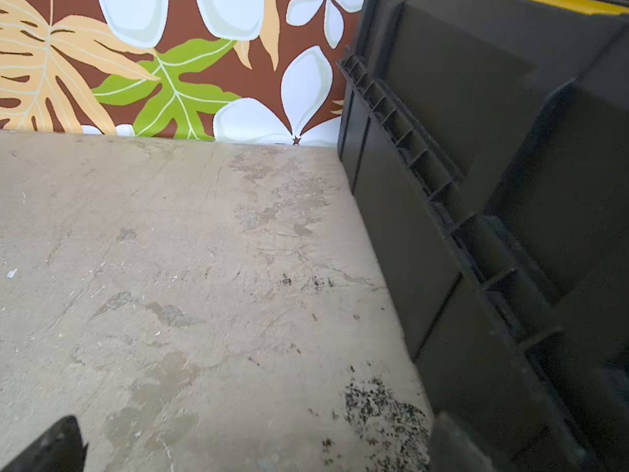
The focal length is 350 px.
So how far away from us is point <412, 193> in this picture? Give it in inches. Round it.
Approximately 9 inches.
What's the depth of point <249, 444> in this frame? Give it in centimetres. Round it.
It's roughly 18 centimetres from the lens.
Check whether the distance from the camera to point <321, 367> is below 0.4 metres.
Yes
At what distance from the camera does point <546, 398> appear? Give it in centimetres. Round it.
The camera is 12 centimetres from point <546, 398>.
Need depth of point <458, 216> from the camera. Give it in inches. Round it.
Close to 7 inches.
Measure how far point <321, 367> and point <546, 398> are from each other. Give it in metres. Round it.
Close to 0.13 metres.
